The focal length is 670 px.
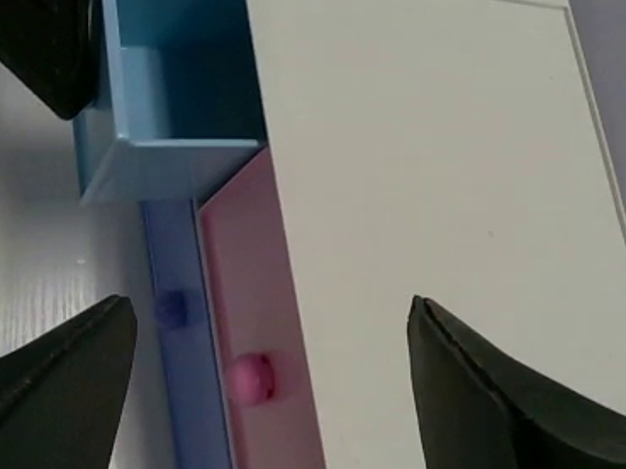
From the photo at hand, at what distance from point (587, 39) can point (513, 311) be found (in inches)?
13.69

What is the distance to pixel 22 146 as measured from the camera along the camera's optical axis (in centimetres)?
33.8

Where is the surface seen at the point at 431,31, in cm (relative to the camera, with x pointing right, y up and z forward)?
(4.8, 8.3, 27.3)

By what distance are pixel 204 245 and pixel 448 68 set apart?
0.410 ft

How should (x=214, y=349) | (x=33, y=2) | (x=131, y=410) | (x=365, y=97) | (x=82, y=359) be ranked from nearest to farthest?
1. (x=82, y=359)
2. (x=33, y=2)
3. (x=365, y=97)
4. (x=214, y=349)
5. (x=131, y=410)

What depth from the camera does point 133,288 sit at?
347 millimetres

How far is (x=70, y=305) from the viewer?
33.0 centimetres

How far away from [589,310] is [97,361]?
0.712 ft

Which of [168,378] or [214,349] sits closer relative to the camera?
[214,349]

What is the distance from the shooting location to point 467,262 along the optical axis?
0.250 metres

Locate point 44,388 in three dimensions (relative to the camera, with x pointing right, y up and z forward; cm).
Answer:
(-4.0, -2.3, 9.8)

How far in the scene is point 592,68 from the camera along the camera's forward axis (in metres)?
0.515

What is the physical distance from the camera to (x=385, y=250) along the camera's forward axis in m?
0.233

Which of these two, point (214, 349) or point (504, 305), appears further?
point (214, 349)

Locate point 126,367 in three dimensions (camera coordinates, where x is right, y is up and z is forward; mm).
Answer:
(-41, -29, 145)

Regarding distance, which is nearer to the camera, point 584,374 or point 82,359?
point 82,359

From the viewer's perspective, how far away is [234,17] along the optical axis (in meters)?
0.277

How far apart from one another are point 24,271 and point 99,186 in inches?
4.36

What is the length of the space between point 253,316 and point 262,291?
0.014 meters

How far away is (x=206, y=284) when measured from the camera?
284mm

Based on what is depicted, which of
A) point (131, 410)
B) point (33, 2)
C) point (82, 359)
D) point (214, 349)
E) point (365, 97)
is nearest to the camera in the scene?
point (82, 359)

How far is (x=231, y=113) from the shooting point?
29.6cm

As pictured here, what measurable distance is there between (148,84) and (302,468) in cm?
17.1
